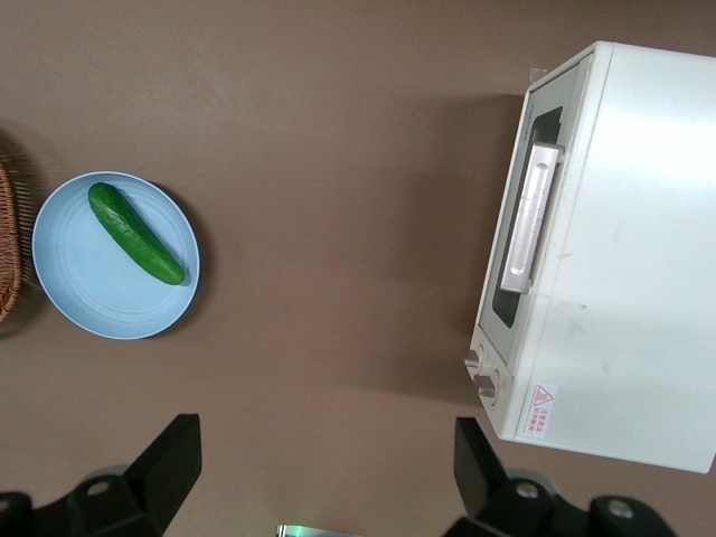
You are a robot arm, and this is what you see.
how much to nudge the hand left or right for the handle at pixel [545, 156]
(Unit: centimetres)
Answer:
Maybe 16.5 centimetres to the right.
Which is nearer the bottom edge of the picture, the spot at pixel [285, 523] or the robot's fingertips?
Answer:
The spot at pixel [285, 523] is nearer the bottom of the picture than the robot's fingertips.
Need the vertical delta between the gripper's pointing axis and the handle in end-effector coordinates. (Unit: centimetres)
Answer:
You need 12.2 centimetres up.
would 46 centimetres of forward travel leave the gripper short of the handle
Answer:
no
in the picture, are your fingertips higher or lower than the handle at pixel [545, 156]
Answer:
The fingertips are lower in the picture.
